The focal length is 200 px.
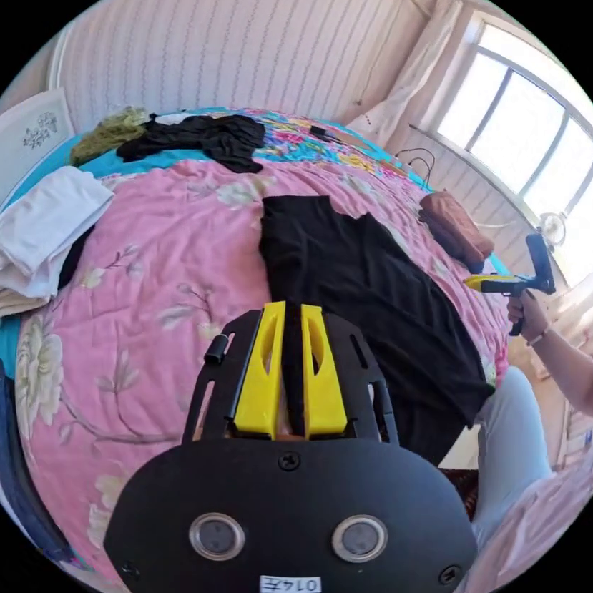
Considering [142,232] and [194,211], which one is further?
[194,211]

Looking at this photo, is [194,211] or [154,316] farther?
[194,211]

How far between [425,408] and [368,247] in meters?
0.332

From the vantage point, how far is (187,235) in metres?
0.304

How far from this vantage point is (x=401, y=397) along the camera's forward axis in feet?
0.819

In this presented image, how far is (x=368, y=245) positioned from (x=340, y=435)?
1.381ft

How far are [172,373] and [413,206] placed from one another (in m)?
0.902

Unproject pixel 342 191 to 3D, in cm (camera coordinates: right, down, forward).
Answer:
(13.4, -30.9, 53.8)

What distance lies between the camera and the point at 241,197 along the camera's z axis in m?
0.405

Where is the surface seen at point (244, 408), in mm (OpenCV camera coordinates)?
(-18, 39, 63)

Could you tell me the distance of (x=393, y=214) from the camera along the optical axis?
1.861 ft

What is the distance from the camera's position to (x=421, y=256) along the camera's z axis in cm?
48.3

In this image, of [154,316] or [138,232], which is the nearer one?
[154,316]

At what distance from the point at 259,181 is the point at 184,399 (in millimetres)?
478

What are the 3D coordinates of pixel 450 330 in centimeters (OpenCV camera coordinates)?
(32.1, 6.9, 34.4)

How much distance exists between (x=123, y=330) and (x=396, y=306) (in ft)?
1.391

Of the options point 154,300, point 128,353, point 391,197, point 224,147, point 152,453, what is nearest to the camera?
point 152,453

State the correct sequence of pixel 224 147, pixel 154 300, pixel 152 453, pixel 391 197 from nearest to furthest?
pixel 152 453 → pixel 154 300 → pixel 224 147 → pixel 391 197

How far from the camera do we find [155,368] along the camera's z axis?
186 millimetres

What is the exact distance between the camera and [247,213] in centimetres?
38.2

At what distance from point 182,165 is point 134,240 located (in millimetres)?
299

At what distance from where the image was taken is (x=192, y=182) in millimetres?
384

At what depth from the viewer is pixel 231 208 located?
377mm
